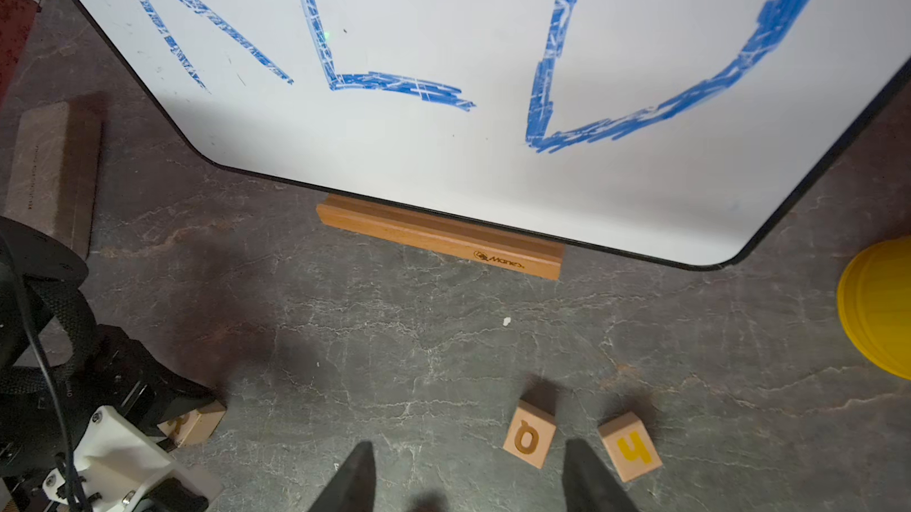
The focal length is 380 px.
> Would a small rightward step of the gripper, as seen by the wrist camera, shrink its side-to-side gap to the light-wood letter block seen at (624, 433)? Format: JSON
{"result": "yes"}
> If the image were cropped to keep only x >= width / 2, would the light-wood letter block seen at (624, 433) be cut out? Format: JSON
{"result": "no"}
